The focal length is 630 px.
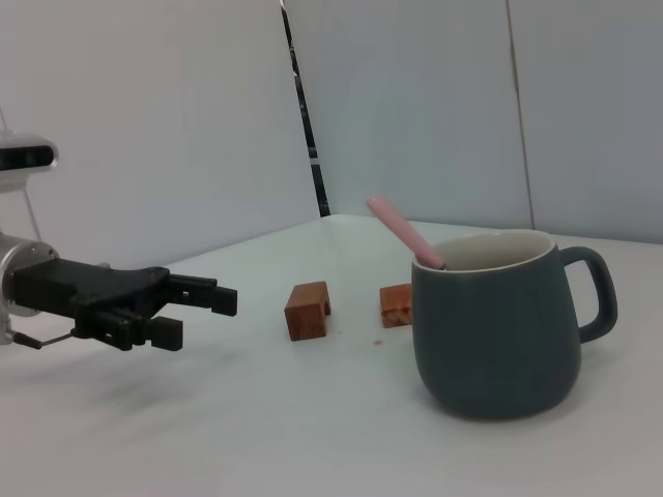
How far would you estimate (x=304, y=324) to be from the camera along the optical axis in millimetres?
510

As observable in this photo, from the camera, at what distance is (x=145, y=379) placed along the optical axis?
494 millimetres

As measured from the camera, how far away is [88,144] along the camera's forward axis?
0.818 meters

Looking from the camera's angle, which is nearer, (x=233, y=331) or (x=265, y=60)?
(x=233, y=331)

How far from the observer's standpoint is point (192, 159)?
890 mm

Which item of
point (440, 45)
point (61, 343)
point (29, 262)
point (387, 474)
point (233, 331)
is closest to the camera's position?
point (387, 474)

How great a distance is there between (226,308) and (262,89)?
54.0 cm

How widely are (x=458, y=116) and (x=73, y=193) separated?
1.628ft

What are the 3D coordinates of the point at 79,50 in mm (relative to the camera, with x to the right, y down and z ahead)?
(-326, -251, 797)

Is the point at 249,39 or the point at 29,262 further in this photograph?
the point at 249,39

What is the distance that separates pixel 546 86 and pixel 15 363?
57.7 cm

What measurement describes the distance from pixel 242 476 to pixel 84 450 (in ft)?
0.409

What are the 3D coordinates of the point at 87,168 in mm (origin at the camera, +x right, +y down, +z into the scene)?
(-326, -106, 821)

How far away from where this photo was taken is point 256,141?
93.6cm

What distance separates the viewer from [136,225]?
862 millimetres

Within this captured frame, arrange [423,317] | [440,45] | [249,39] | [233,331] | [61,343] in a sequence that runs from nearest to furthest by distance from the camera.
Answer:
1. [423,317]
2. [233,331]
3. [61,343]
4. [440,45]
5. [249,39]

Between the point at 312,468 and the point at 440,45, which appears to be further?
the point at 440,45

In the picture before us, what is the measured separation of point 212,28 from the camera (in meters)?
0.879

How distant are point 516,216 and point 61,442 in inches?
20.28

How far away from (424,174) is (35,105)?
493 mm

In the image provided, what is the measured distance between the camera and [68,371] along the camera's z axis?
54.6cm

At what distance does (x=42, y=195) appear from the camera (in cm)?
79.9

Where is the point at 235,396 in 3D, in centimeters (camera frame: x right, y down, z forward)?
(-7.1, 10.2, 43.6)
